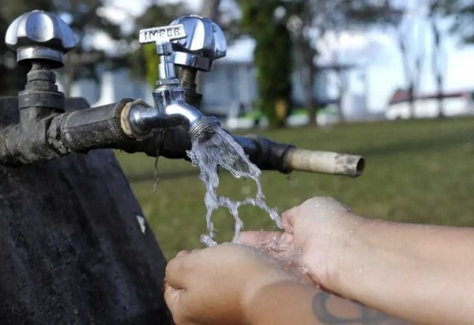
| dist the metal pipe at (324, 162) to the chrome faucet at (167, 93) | 1 ft |
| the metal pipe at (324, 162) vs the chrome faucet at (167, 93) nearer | the chrome faucet |
